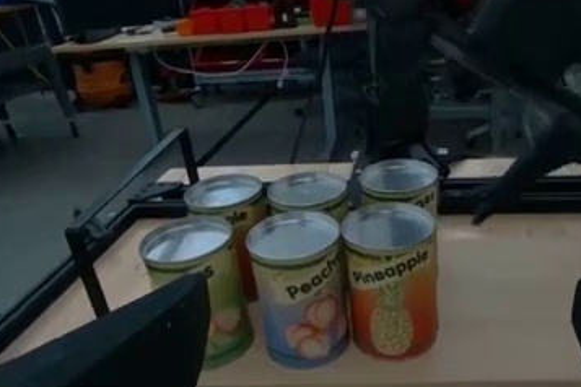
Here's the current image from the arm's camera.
Input: Which way would a fan aimed from the round shiny-topped can at 308,192 at the corn can at 397,179 push the air, left or right as seen by the camera?
a. left b. right
Output: b
Input: If the arm is centered on the corn can at 397,179 and needs to be centered on the table can at 187,247, does it move right or left in the camera view?
a. right b. left
Output: b
Input: Which side of the pineapple can at 391,228 needs a block so the table can at 187,247 can't slide sideways into it, left or right, from the camera's view?
a. right b. left
Output: b
